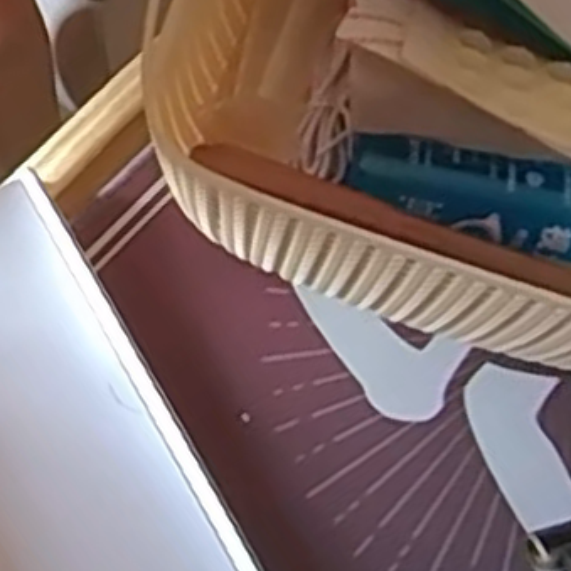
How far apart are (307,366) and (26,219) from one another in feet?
0.369

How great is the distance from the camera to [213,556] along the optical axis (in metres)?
0.343

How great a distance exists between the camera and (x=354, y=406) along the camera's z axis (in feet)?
1.200

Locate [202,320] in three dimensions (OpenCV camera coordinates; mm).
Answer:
(-29, 12, 366)

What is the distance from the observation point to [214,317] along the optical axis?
0.367 m

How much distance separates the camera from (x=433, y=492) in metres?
0.362

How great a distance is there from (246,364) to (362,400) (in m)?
0.041

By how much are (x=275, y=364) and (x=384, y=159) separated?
0.080m

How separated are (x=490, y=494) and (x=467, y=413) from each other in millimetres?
27

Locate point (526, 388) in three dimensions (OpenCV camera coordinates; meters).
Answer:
(0.080, 0.035, 0.372)

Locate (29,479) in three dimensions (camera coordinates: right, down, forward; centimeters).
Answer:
(-8.3, 6.3, 33.0)

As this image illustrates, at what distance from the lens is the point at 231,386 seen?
0.361 metres

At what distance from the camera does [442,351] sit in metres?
0.373

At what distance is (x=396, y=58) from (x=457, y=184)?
0.047 meters

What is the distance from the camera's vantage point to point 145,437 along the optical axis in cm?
35.1

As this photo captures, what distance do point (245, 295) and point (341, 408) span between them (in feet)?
0.167

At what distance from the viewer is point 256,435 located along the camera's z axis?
35.8 centimetres

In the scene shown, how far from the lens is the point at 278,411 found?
0.362 metres
